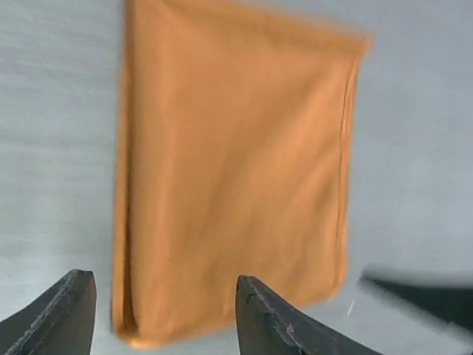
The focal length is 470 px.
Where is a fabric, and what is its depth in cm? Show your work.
Position in the image: (234, 140)
Opposite edges: (224, 327), (249, 4)
Size in pixels = sqrt((249 - 224)^2 + (327 - 4)^2) = 324 px
Actual size: about 25.0 cm
Depth = focal length * actual size / size in pixels = 470 * 25.0 / 324 = 36.3 cm
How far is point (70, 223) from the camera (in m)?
0.287
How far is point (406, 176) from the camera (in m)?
0.507
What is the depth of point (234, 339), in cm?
38.1
